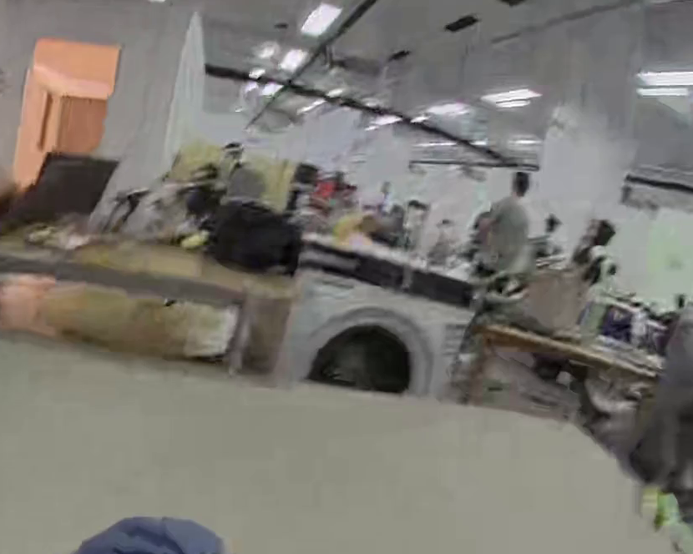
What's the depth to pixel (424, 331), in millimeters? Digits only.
1474
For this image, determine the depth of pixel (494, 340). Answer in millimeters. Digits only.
1549
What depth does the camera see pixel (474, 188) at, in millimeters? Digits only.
8627
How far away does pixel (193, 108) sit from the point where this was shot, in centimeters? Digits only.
676.9
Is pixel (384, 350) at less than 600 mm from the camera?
No.
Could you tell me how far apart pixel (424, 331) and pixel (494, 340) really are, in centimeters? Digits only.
26.5
